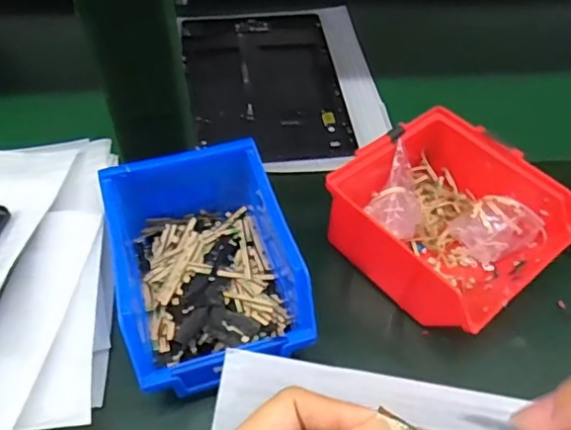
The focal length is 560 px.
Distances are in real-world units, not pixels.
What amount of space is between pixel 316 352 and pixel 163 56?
0.230 m

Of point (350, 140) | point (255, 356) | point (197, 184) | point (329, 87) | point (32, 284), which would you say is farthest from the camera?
point (329, 87)

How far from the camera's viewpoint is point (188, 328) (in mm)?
345

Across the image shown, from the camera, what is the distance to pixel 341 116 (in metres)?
0.522

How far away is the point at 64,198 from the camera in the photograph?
39.0cm

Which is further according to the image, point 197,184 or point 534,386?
point 197,184

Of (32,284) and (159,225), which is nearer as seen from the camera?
(32,284)

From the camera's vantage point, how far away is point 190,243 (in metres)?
0.388

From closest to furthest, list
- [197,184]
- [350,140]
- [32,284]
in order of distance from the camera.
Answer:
[32,284], [197,184], [350,140]

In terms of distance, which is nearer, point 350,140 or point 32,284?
point 32,284

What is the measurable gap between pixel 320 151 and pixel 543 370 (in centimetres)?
24.4

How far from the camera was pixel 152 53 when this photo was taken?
34.5cm

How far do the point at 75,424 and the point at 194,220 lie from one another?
0.156 metres

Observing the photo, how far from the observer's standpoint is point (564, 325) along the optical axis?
0.381 metres

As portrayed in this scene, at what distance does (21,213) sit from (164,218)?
94mm

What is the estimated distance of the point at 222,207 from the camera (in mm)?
421

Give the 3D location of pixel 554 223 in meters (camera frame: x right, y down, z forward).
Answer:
(0.184, 0.006, 0.384)

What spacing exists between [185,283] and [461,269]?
0.642 ft

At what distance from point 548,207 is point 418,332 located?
12.4cm

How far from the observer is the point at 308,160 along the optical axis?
0.484m

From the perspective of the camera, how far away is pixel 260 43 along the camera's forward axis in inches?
23.81

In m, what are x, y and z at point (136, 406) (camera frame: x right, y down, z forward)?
(-0.091, 0.117, 0.345)

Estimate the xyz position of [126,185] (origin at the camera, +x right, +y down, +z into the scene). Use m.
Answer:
(-0.105, -0.020, 0.375)
